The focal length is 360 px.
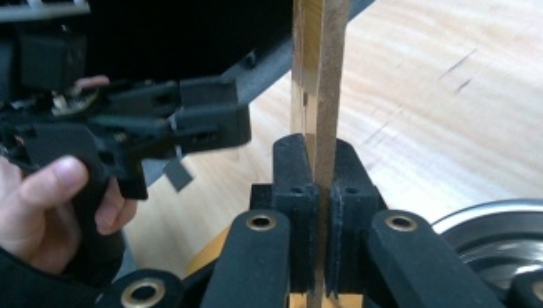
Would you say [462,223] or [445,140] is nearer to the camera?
[462,223]

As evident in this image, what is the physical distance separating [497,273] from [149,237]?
0.275 metres

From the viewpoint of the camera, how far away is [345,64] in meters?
0.362

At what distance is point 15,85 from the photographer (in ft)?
0.614

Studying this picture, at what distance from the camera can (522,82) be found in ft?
0.847

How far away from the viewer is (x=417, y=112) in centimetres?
28.5

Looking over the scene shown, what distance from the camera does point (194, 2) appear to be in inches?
45.04

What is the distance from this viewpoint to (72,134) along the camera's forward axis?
0.586 ft

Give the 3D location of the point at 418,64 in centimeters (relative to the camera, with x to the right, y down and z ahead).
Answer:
(13.1, -8.0, 31.6)

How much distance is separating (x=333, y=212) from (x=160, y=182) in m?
0.323

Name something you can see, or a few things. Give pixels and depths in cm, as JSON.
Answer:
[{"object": "metal bowl", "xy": [528, 233], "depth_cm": 16.8}]

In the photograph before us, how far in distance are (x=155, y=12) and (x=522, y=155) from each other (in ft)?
3.590

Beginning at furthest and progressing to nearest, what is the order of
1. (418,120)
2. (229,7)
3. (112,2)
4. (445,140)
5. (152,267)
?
(229,7)
(112,2)
(152,267)
(418,120)
(445,140)

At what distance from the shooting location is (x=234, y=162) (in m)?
0.345

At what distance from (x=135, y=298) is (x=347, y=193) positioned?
0.152 feet

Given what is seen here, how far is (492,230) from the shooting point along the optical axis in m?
0.173

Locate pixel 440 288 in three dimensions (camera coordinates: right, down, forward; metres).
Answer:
(0.026, 0.021, 0.056)

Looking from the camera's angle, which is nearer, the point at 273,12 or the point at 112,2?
the point at 112,2
